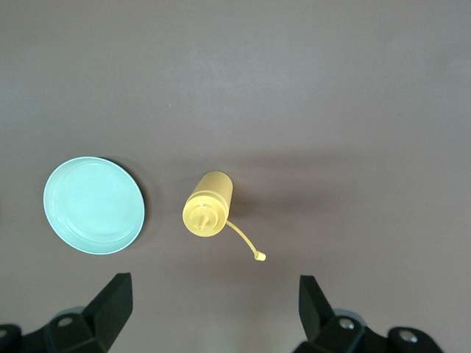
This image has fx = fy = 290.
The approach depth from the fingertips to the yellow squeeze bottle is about 22.3 cm.
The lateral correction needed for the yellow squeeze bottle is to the left.
